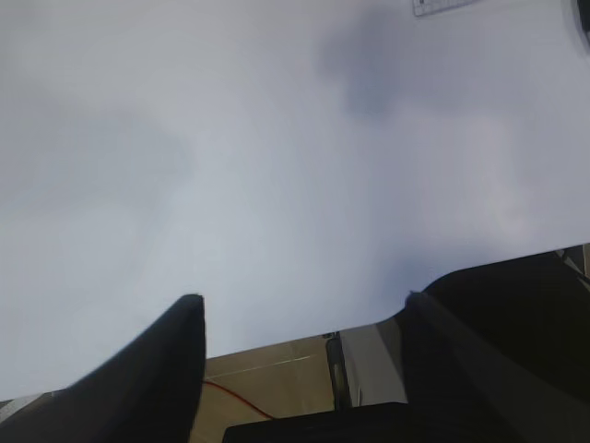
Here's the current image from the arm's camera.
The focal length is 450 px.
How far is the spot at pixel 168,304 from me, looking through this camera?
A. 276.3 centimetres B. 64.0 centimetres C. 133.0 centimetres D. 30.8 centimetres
D
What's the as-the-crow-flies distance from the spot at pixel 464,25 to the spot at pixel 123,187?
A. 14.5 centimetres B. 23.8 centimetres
B
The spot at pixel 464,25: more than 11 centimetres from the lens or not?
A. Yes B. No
A
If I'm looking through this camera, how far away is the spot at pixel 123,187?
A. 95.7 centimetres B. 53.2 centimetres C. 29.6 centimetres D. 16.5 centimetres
C
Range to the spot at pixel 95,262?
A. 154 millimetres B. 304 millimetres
B
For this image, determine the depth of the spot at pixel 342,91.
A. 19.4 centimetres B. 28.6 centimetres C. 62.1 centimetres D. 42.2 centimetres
B
